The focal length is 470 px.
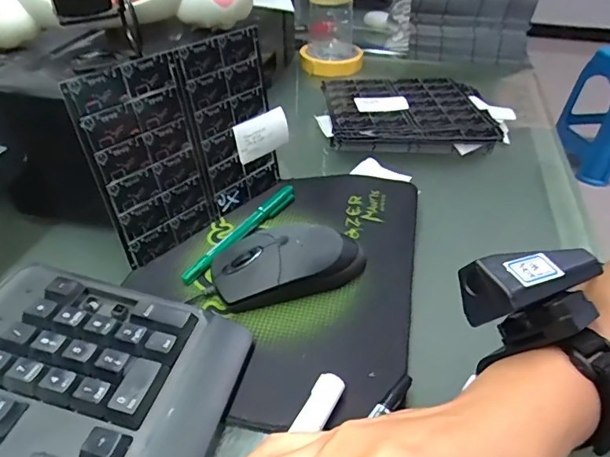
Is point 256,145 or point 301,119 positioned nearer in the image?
point 256,145

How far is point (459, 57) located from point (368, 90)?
0.24 meters

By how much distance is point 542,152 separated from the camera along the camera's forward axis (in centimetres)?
50.0

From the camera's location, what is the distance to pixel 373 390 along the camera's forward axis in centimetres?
27.6

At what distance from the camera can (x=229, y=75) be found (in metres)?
0.37

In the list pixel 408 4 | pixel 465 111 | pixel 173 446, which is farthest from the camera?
pixel 408 4

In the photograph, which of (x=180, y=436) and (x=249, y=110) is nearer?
(x=180, y=436)

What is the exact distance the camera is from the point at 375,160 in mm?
441

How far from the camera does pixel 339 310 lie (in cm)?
32.9

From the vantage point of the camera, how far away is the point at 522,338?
0.23m

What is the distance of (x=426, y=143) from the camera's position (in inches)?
19.58

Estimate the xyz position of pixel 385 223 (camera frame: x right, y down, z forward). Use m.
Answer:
(0.068, -0.004, 0.395)

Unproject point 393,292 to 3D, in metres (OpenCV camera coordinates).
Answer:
(0.064, 0.046, 0.339)

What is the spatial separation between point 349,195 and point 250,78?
5.14 inches

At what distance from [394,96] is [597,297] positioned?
350 mm

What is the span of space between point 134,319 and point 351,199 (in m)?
0.21

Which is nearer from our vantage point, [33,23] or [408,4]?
[33,23]

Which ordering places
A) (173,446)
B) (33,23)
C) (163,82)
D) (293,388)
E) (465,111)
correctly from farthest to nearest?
(465,111) → (33,23) → (163,82) → (293,388) → (173,446)

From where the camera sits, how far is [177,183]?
0.36 metres

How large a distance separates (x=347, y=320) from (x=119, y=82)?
22.0 cm

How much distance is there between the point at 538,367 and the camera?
214 mm

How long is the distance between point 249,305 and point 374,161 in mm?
197

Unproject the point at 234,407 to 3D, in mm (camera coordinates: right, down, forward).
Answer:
(-40, 103, 269)
